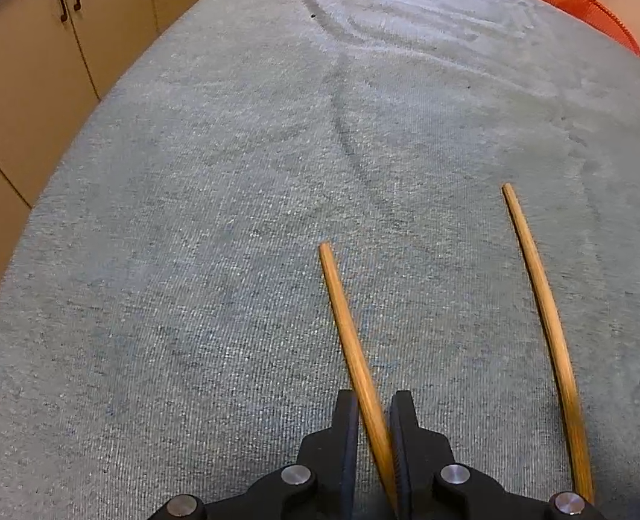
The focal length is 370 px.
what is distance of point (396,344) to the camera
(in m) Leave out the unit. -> 0.133
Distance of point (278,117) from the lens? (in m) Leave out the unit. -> 0.184
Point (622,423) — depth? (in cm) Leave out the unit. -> 11.8
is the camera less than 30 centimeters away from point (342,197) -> yes
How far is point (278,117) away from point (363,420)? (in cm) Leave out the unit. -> 15.0
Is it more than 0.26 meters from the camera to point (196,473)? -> no
